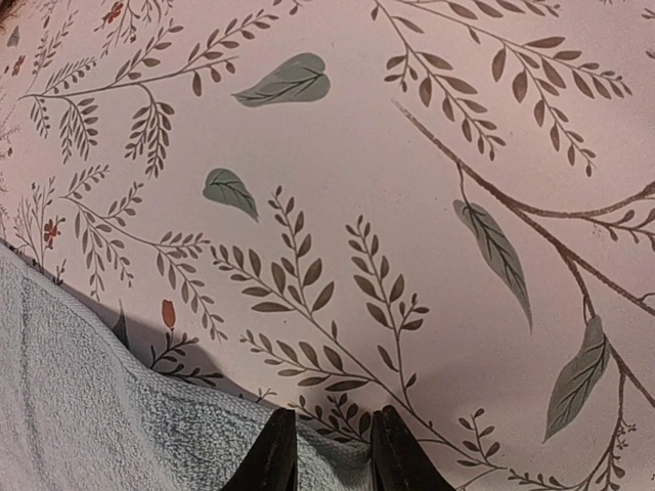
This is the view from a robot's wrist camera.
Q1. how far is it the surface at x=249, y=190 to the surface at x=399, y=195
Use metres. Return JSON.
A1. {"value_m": 0.045}

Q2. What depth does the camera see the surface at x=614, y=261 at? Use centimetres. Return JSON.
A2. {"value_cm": 7.8}

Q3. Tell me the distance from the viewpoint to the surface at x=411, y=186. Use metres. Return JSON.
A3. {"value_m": 0.093}

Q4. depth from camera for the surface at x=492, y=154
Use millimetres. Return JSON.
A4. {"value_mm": 88}

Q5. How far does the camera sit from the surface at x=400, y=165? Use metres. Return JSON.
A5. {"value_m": 0.094}

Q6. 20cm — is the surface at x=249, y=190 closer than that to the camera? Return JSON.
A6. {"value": true}

